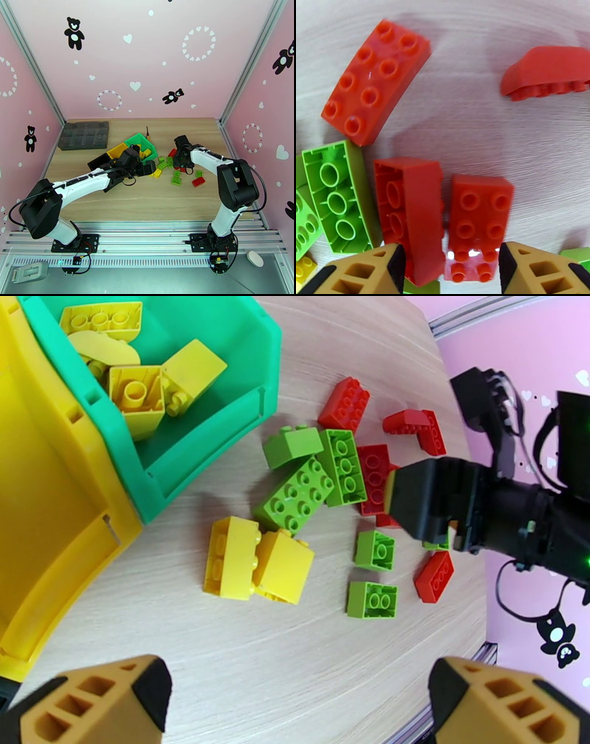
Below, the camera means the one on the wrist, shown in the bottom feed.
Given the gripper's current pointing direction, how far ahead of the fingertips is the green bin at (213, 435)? 11.6 cm
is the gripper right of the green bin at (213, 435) yes
